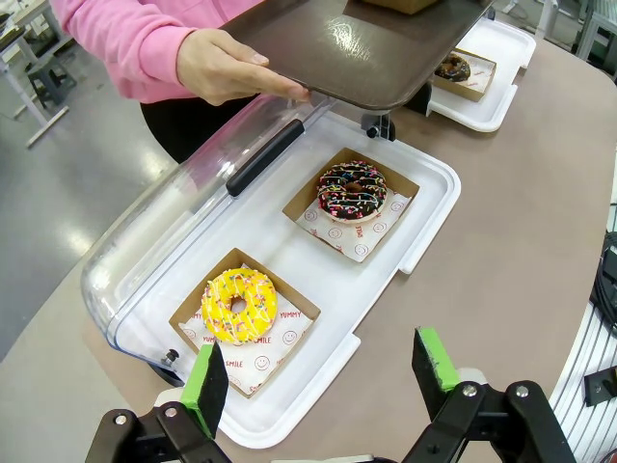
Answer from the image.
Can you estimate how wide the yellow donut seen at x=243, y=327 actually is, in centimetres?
9.1 centimetres
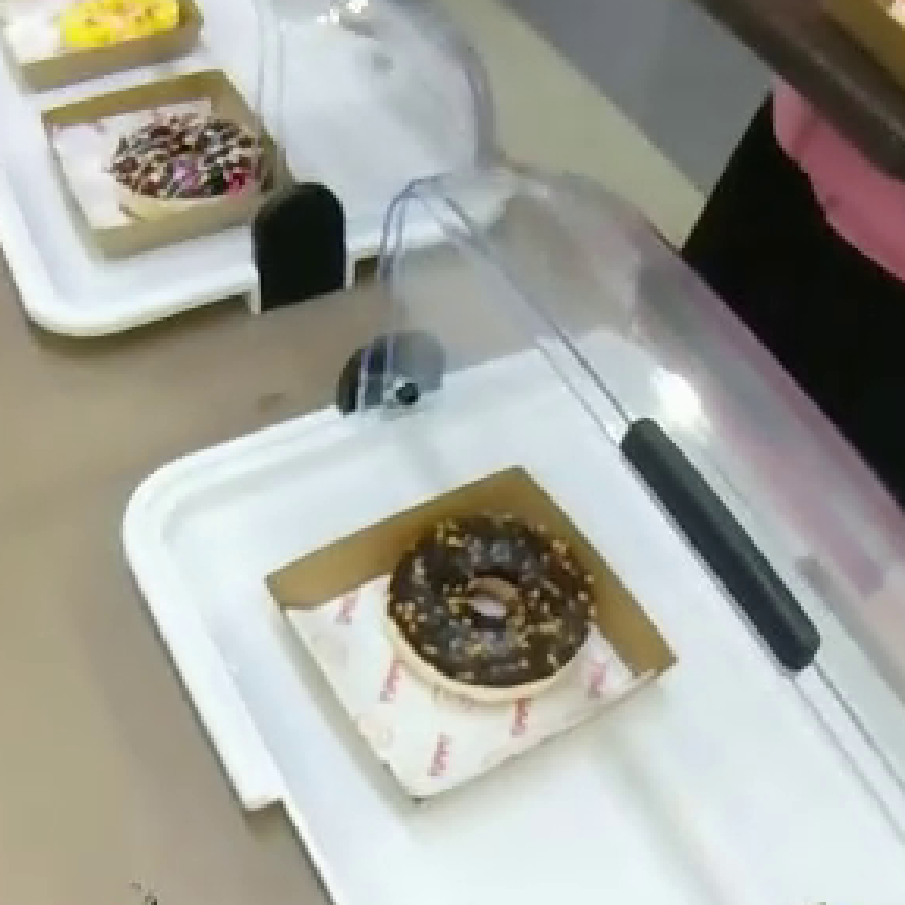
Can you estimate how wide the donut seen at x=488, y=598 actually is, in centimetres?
9.3 centimetres
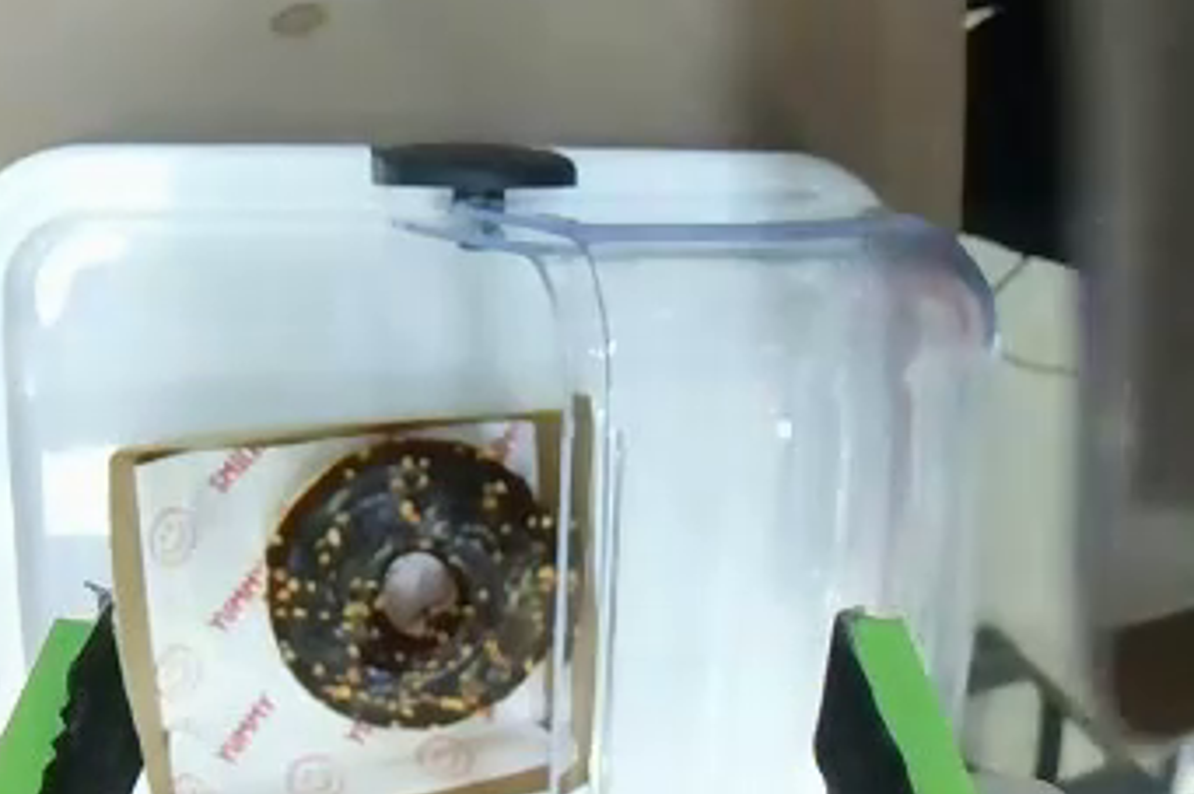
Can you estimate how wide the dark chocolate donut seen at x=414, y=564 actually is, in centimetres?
8.8 centimetres
